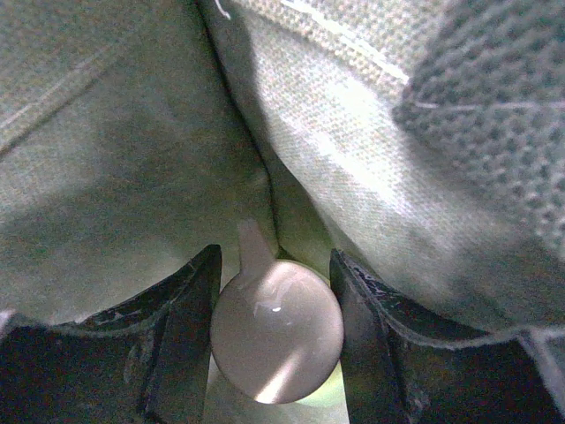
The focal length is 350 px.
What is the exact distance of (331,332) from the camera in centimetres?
11.1

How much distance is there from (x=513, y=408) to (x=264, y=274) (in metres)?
0.081

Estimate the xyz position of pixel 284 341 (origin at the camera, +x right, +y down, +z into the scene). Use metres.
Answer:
(0.001, 0.041, 0.110)

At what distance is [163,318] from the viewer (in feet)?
0.252

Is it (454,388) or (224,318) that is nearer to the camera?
(454,388)

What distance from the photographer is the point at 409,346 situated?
2.50 inches

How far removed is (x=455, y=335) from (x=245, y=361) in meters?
0.066

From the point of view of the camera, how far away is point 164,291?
9.4cm

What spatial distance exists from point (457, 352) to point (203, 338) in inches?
3.33

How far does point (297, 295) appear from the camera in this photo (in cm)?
11.2

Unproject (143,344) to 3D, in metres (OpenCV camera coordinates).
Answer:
(-0.027, 0.025, 0.066)

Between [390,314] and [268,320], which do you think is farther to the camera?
[268,320]

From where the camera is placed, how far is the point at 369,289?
0.102 m

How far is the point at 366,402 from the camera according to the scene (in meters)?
0.093

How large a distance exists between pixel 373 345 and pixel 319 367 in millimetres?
31

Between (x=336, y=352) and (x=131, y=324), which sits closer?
(x=131, y=324)

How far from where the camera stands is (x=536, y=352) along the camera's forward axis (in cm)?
3.5

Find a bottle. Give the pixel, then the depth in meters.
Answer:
(275, 340), 0.111 meters
